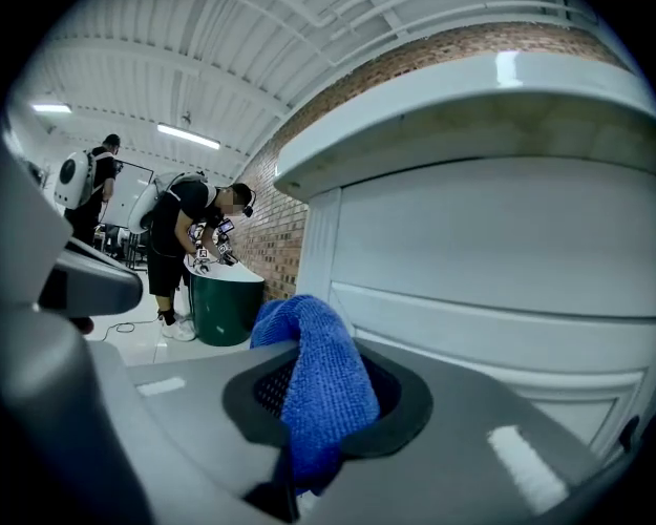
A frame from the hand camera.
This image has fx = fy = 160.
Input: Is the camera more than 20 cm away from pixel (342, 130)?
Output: no
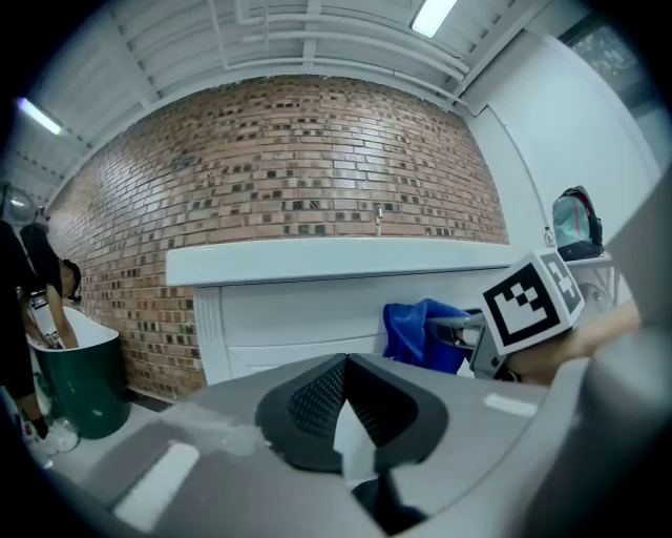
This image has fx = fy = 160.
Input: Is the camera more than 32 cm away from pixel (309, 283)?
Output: no
